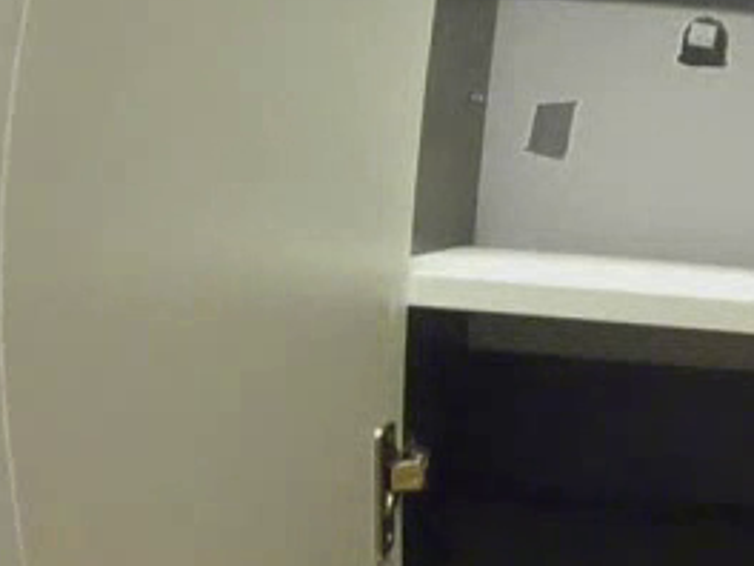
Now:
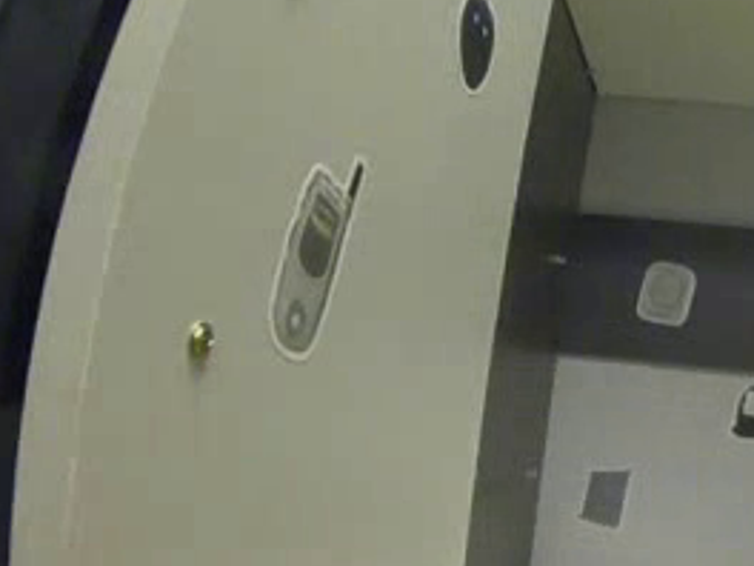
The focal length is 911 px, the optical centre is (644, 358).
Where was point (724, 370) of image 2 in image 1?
[668, 4]
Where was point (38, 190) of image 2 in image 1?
out of view
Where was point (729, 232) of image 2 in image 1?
out of view
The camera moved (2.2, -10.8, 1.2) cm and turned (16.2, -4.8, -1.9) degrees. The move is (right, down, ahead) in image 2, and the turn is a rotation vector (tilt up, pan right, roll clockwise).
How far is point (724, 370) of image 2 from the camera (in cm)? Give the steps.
Match in image 1: (668, 4)
Lens distortion: too large to triangulate
Depth by eye ≈ 68.7 cm
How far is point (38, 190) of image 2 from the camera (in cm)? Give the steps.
Match in image 1: out of view, so can't triangulate
Depth by eye ≈ 83.1 cm
